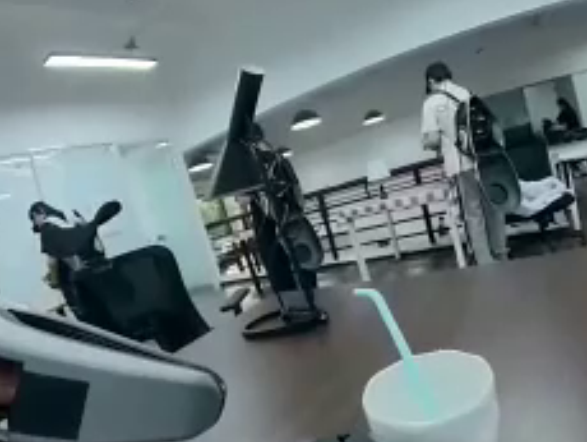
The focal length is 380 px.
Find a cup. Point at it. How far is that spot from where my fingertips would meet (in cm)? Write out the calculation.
Where the fingertips would meet: at (330, 433), depth: about 10.7 cm
Cup: at (435, 404), depth: about 25.4 cm
Forward = object depth - fingertip depth = 25.4 - 10.7 = 14.7 cm
Right of the fingertips: about 6.3 cm
Down from the fingertips: about 5.3 cm
Distance = sqrt(forward^2 + right^2 + down^2) = sqrt(14.7^2 + 6.3^2 + 5.3^2) = 16.8 cm
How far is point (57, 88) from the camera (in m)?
3.747
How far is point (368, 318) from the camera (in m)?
0.696
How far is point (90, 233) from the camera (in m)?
1.136
